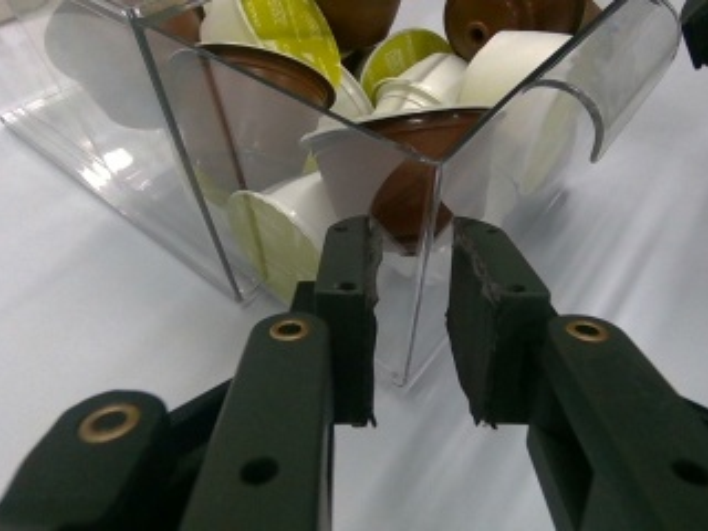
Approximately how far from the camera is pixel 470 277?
0.088 meters

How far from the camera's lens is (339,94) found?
0.182 metres

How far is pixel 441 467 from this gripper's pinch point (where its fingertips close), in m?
0.084

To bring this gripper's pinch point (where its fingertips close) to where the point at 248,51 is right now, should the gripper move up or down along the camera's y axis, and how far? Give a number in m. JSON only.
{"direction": "up", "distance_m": 0.058}

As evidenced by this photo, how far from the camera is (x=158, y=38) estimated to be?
9.7 cm

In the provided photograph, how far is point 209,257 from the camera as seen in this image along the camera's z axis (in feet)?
0.623

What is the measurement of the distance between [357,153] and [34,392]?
0.513 ft

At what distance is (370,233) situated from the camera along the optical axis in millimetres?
94

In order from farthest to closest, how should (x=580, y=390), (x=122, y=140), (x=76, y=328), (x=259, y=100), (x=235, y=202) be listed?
(x=76, y=328)
(x=122, y=140)
(x=235, y=202)
(x=259, y=100)
(x=580, y=390)

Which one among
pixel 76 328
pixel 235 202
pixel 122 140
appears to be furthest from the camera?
pixel 76 328

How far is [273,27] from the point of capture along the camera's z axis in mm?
157

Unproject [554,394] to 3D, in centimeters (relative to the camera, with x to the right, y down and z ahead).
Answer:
(3.0, 1.9, 7.0)

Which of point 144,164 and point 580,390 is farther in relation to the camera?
point 144,164

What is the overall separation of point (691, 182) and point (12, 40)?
294mm

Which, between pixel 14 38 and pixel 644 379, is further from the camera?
pixel 14 38

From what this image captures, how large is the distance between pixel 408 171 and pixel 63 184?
0.725ft

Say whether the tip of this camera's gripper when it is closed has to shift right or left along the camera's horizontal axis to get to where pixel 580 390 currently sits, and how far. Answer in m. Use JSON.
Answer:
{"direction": "right", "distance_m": 0.018}

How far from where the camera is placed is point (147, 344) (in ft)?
0.601

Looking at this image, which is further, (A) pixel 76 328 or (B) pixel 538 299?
(A) pixel 76 328

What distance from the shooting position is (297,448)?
53 mm

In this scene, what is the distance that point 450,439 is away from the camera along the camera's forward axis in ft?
0.514

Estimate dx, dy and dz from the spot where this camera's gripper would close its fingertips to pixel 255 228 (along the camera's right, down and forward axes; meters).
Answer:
(-0.040, -0.006, 0.039)

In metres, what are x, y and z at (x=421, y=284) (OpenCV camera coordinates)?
(0.014, 0.004, 0.101)

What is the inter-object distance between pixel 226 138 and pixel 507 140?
0.200 ft

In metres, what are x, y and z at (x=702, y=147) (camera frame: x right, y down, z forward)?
(0.189, -0.064, 0.248)

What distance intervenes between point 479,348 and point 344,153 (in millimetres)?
42
